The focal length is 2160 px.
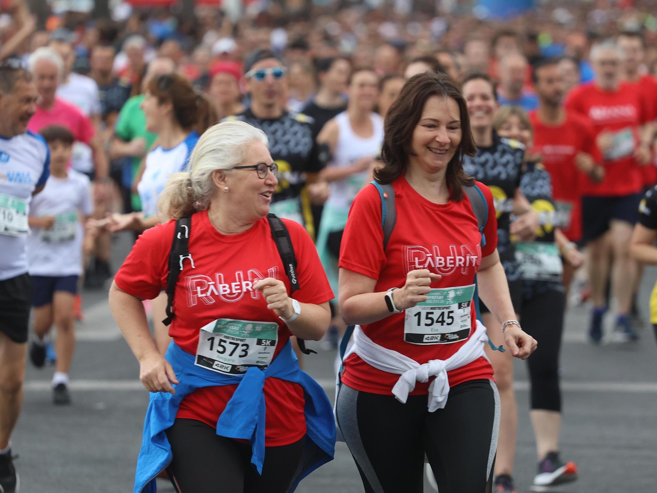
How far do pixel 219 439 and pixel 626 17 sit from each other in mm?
56641

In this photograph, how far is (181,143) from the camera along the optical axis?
11.7m

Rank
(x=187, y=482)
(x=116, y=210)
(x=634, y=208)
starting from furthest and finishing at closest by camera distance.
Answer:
(x=116, y=210) → (x=634, y=208) → (x=187, y=482)

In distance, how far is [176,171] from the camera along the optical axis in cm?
1140

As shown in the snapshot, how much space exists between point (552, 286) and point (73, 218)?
5659mm

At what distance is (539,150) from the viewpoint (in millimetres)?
16650

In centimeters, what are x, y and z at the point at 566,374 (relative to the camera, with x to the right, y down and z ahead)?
(191, 103, 1740)

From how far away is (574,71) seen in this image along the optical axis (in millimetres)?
26862

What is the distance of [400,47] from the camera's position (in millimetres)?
29912

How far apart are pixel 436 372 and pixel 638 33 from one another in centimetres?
1693

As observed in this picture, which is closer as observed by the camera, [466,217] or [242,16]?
[466,217]

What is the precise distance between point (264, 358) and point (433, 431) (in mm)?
760

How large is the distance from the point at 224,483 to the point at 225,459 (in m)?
0.15

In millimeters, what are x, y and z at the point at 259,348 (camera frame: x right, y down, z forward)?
(-244, 359, 7612)

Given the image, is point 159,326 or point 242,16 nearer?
point 159,326

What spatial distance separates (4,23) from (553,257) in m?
22.9

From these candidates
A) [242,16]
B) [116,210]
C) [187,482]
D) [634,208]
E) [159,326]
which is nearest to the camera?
[187,482]

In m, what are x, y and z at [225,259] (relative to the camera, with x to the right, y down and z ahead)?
(-0.36, 0.05, 7.60)

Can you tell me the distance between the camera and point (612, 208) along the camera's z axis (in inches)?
797

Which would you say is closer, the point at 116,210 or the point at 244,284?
the point at 244,284

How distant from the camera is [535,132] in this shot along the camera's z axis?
16650mm

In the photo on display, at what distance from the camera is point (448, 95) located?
8010mm

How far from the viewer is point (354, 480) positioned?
40.0 ft
